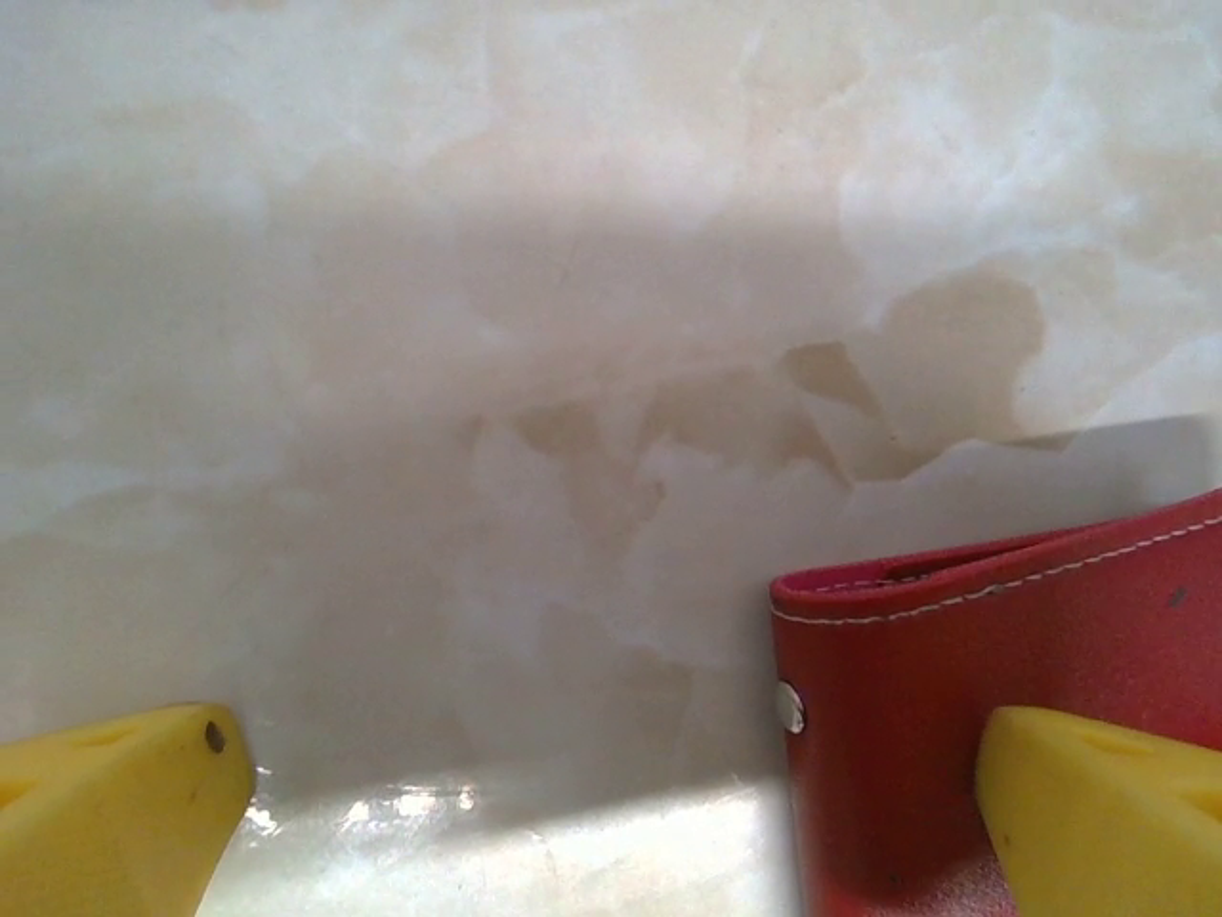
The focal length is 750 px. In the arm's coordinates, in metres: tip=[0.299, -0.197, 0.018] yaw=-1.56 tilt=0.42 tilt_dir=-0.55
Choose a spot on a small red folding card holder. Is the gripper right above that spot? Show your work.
Small red folding card holder: at (1096, 619)
Going straight down, the gripper lands at: (591, 714)
Offset right in the picture ≈ 0.063 m
Offset up in the picture ≈ 0.014 m
Picture right, in the arm's axes = (cos(yaw), sin(yaw)) = (cos(-1.56), sin(-1.56)) = (0.011, -1.000)
Picture up, in the arm's axes = (-sin(yaw), cos(yaw)) = (1.000, 0.011)
Move = offset right × picture right + offset up × picture up = 0.063 × (0.011, -1.000) + 0.014 × (1.000, 0.011) = (0.015, -0.063) m
Goal = tip + move = (0.299, -0.197) + (0.015, -0.063) = (0.314, -0.260) m
Length of the move = √(0.015² + (-0.063)²) = 0.065 m
Lined up (within 0.02 m)? 0.065 ≥ 0.02, so no
